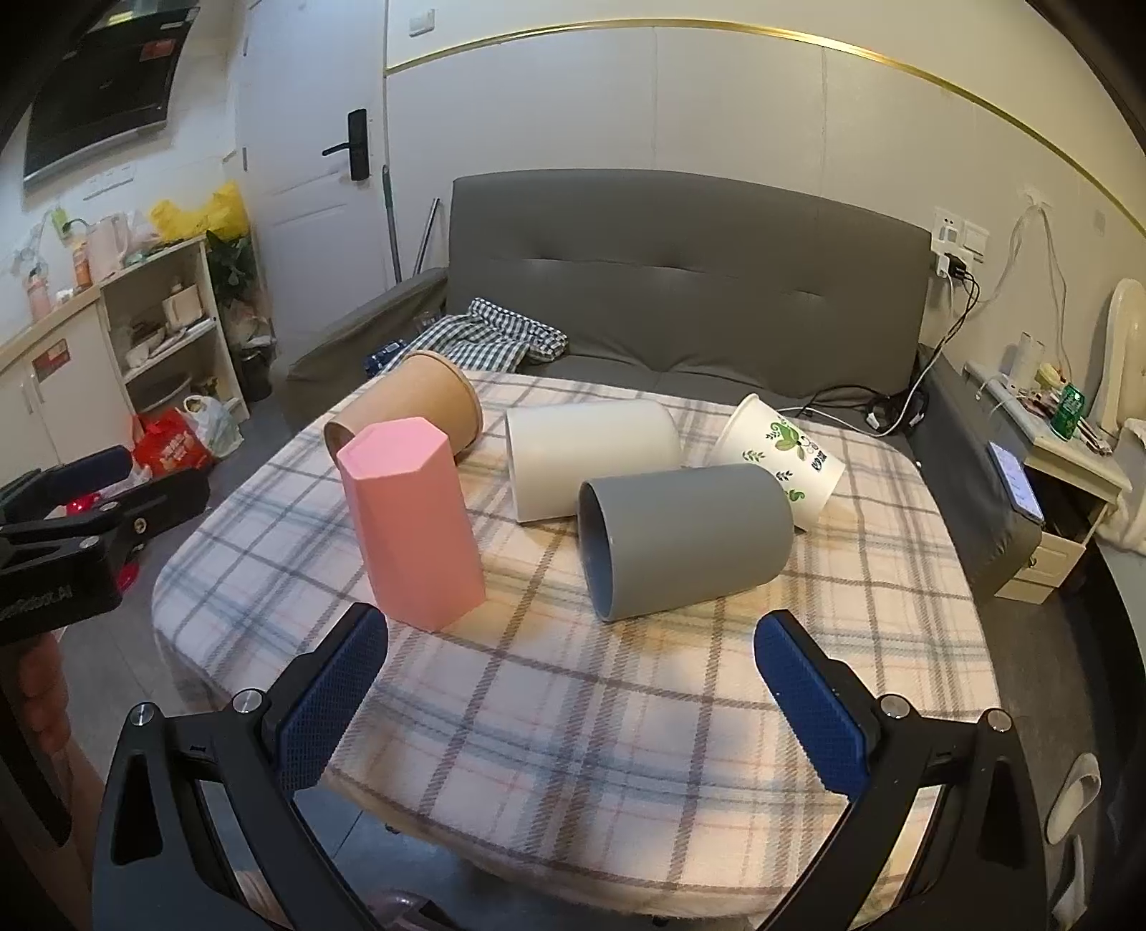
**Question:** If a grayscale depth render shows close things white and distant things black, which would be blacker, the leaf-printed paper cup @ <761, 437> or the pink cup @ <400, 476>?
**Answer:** The leaf-printed paper cup

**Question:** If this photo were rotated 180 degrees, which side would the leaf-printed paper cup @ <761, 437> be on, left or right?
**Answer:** Left

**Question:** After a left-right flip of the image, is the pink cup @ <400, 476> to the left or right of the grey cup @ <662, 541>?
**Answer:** Right

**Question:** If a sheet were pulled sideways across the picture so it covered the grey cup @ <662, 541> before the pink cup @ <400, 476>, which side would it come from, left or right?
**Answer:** Right

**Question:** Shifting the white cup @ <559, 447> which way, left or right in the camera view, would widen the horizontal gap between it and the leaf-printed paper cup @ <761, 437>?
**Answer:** Left

